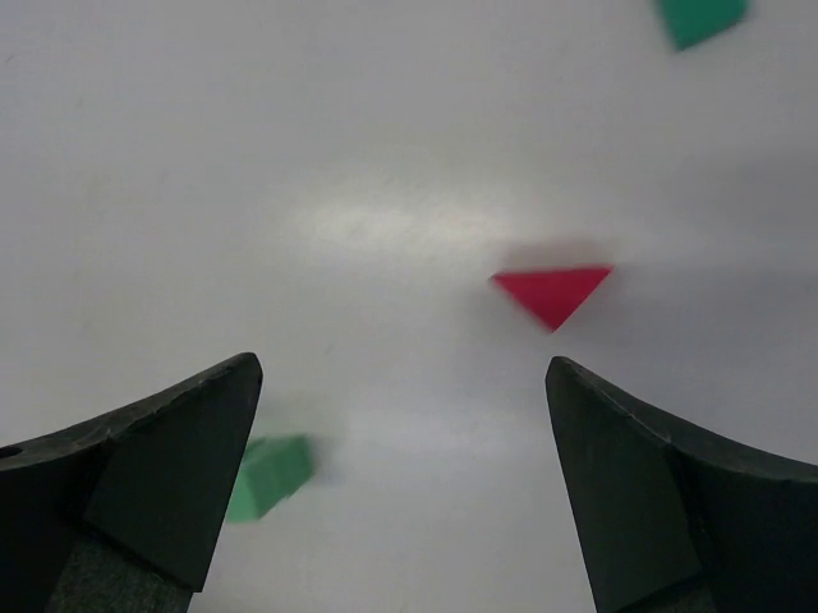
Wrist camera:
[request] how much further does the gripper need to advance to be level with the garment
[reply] Can't see any garment
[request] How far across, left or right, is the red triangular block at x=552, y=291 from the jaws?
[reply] Right 7.0 centimetres
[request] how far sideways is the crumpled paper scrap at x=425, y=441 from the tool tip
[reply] Not in the image
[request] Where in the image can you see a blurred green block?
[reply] x=270, y=476
